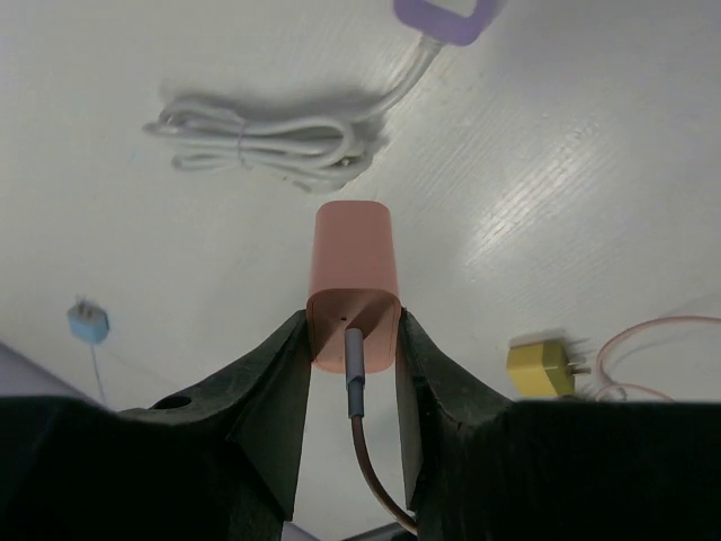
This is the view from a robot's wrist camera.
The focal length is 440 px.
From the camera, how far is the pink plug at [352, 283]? 5.2 in
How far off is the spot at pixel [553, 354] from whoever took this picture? 13.9 in
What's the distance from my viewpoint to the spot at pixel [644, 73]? 9.4 in
